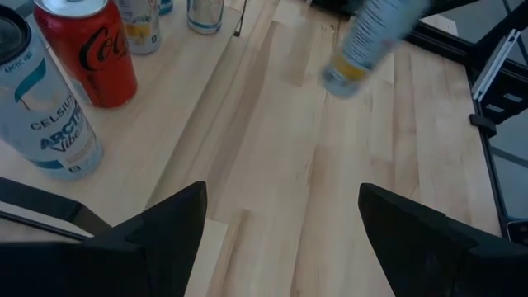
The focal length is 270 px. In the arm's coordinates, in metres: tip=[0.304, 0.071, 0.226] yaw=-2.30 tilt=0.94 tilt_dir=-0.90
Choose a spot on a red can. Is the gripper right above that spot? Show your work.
Red can: pixel (79, 23)
Going straight down, the gripper lands at: (229, 277)
Error right in the picture ≈ -0.154 m
Error up in the picture ≈ 0.165 m
Picture right, in the arm's axes = (cos(yaw), sin(yaw)) = (cos(-2.30), sin(-2.30)) = (-0.666, -0.746)
Picture up, in the arm's axes = (-sin(yaw), cos(yaw)) = (0.746, -0.666)
Move = error right × picture right + error up × picture up = -0.154 × (-0.666, -0.746) + 0.165 × (0.746, -0.666) = (0.226, 0.005) m
Target = tip + move = (0.304, 0.071) + (0.226, 0.005) = (0.530, 0.076) m
Length of the move = √(0.226² + 0.005²) = 0.226 m
Lined up (within 0.02 m)? 0.226 ≥ 0.02, so no
